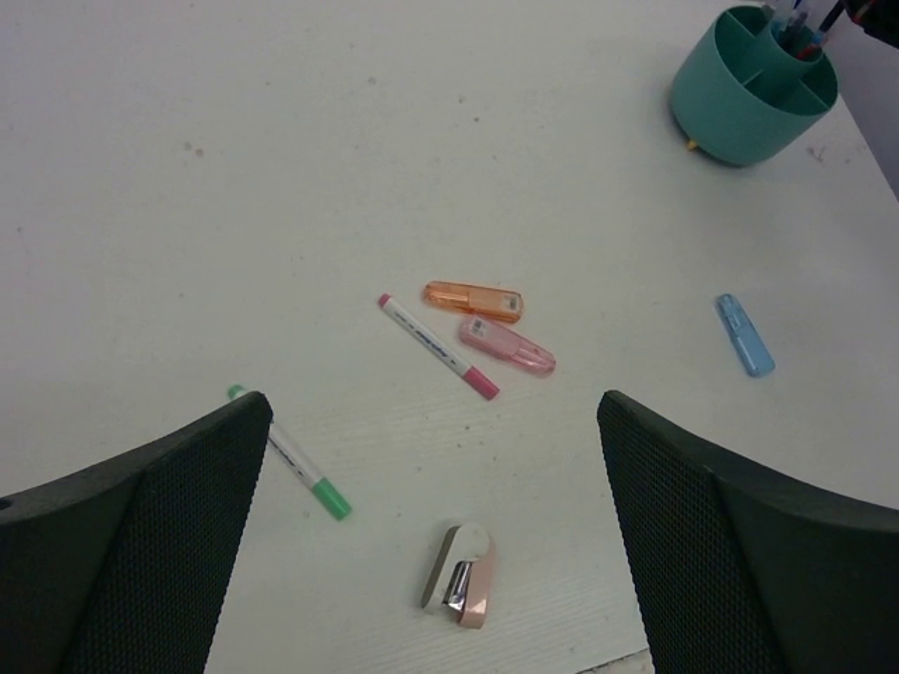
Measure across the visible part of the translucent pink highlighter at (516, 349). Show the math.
Physical span ≈ 8.7 cm
Endpoints: (459, 325), (555, 366)
Apparent span = √((555 - 459)² + (366 - 325)²) = 104 px
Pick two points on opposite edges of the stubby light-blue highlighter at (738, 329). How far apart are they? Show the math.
Physical span ≈ 8.6 cm
Endpoints: (720, 295), (764, 375)
Apparent span = √((764 - 720)² + (375 - 295)²) = 91 px
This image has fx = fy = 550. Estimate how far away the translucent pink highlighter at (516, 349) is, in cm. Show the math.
Depth = focal length × physical span / apparent span = 550 × 8.7 / 104 = 46.0 cm
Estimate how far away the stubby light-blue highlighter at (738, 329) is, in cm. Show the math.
Depth = focal length × physical span / apparent span = 550 × 8.6 / 91 = 52.0 cm
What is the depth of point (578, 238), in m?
0.53
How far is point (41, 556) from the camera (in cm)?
6.9
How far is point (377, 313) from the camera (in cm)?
44.7
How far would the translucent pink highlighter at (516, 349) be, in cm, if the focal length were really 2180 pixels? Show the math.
Depth = focal length × physical span / apparent span = 2180 × 8.7 / 104 = 182.4 cm
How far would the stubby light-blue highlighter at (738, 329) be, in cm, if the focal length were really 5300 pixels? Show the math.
Depth = focal length × physical span / apparent span = 5300 × 8.6 / 91 = 500.9 cm
